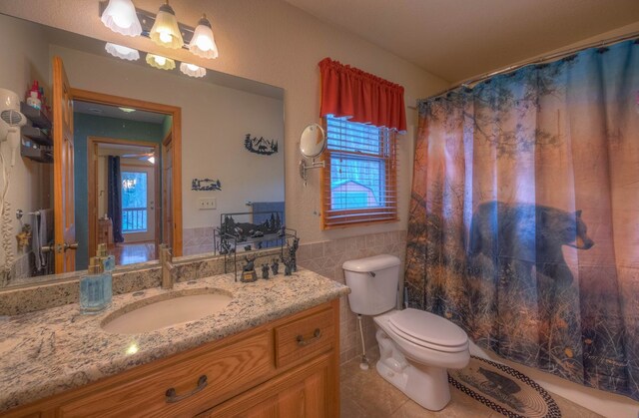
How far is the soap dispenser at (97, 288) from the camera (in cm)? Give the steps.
Opposite edges: (96, 256), (95, 313)
True span ≈ 19.4 cm
Apparent span = √((96 - 95)² + (313 - 256)²) = 57 px
Focal length ≈ 260 px
Distance from the camera = focal length · true span / apparent span = 260 · 19.4 / 57 = 88.5 cm
